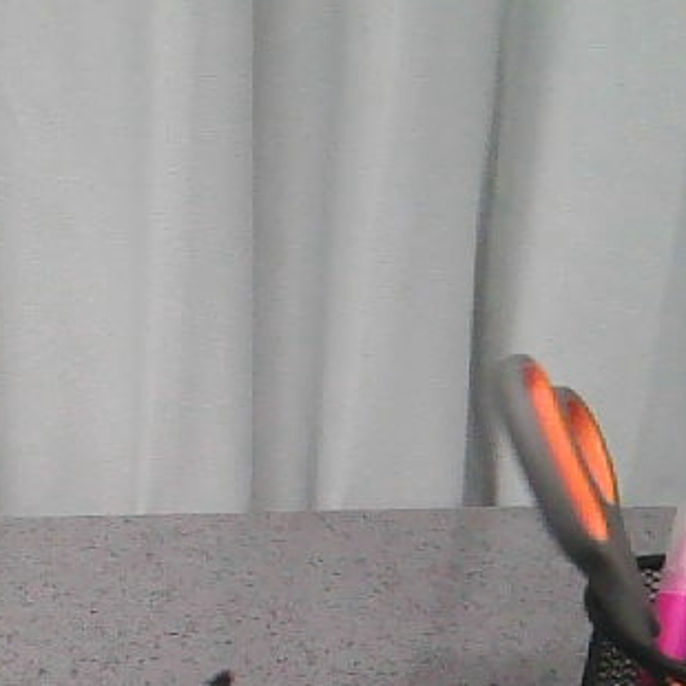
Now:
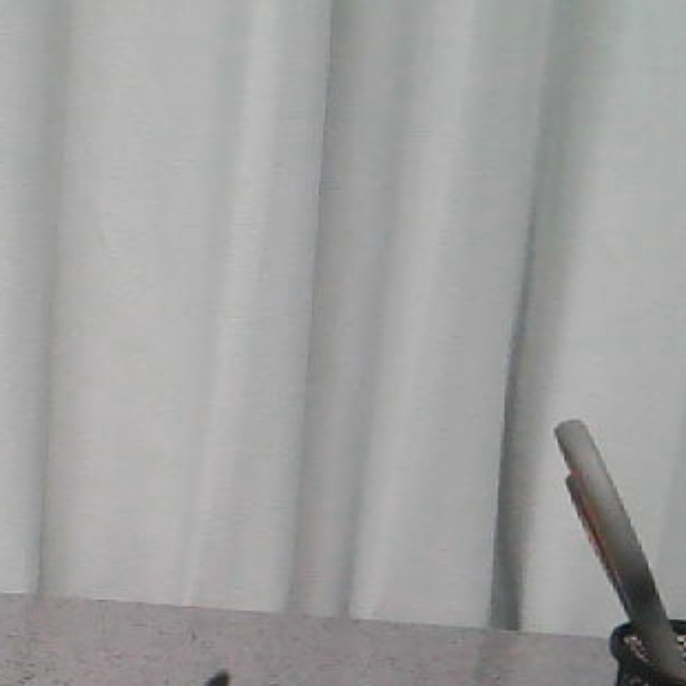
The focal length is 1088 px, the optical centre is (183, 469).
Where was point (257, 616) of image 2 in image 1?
[217, 518]
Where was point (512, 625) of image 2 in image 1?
[488, 497]
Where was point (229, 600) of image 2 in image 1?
[185, 504]
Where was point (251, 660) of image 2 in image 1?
[210, 581]
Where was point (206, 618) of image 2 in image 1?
[162, 528]
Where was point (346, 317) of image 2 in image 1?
[293, 182]
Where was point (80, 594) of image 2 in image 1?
[27, 507]
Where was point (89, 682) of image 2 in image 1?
[35, 632]
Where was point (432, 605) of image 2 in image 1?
[403, 487]
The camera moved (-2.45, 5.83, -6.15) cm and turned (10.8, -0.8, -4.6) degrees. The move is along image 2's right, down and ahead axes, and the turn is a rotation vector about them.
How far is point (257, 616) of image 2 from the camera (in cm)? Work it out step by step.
Match in image 1: (217, 518)
Lens distortion: small
With the camera's turn undone = (217, 518) rotated by (-10.8, 0.8, 4.6) degrees = (221, 731)
Disparity in y = 731 − 616 = 115 px
Pixels from centre = 731 − 469 = 262 px
Depth = (focal length × move down − pixels from centre × move ahead) ÷ disparity = (1088 × 5.83 − 262 × (-6.15)) ÷ 115 = (6343.04 − (-1611.3)) ÷ 115 = 7954.34 ÷ 115 = 69.2 cm
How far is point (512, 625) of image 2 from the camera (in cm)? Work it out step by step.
Match in image 1: (488, 497)
Lens distortion: small
With the camera's turn undone = (488, 497) rotated by (-10.8, 0.8, 4.6) degrees = (501, 732)
Disparity in y = 732 − 625 = 107 px
Pixels from centre = 732 − 469 = 263 px
Depth = (focal length × move down − pixels from centre × move ahead) ÷ disparity = (1088 × 5.83 − 263 × (-6.15)) ÷ 107 = (6343.04 − (-1617.45)) ÷ 107 = 7960.49 ÷ 107 = 74.4 cm
